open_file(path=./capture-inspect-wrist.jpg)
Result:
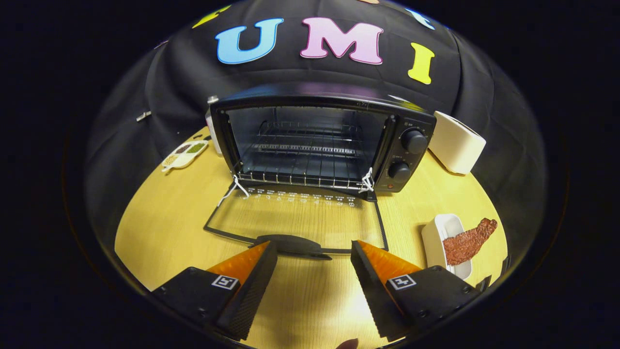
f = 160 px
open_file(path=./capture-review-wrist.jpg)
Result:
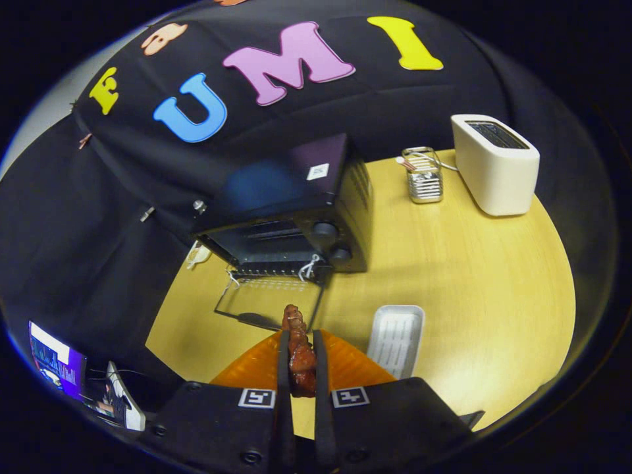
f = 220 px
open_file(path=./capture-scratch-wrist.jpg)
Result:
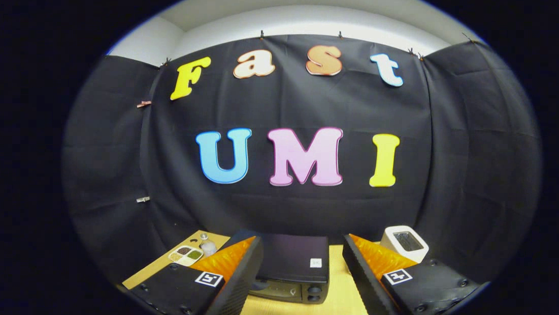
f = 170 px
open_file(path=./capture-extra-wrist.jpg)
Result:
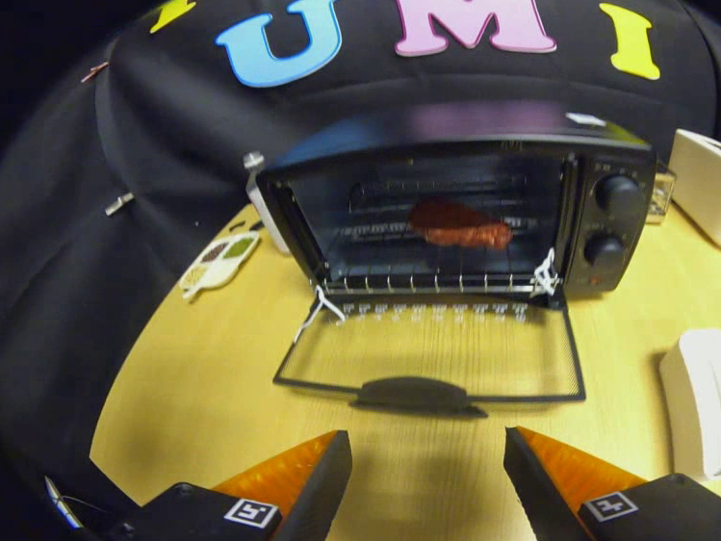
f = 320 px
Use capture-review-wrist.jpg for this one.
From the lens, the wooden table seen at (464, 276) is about 28.7 cm away.
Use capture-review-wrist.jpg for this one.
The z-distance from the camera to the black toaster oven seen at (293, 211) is 27.8 cm.
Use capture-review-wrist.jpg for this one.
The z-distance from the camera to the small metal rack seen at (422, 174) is 39.3 cm.
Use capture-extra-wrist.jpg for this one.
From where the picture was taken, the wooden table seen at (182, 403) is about 32.8 cm away.
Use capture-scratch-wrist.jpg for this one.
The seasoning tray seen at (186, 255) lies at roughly 54.6 cm from the camera.
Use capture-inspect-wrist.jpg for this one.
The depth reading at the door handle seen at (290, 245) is 19.0 cm.
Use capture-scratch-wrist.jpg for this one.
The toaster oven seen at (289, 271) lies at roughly 31.1 cm from the camera.
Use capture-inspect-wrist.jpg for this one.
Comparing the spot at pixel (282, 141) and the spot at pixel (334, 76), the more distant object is the spot at pixel (334, 76).
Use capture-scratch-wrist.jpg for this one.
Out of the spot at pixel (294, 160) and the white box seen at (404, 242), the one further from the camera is the spot at pixel (294, 160).
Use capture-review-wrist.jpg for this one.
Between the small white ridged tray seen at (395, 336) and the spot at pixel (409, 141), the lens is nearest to the small white ridged tray seen at (395, 336).
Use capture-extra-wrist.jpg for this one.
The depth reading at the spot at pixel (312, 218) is 31.9 cm.
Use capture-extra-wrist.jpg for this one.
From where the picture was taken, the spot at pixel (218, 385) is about 33.3 cm away.
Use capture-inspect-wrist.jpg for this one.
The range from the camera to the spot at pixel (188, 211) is 24.5 cm.
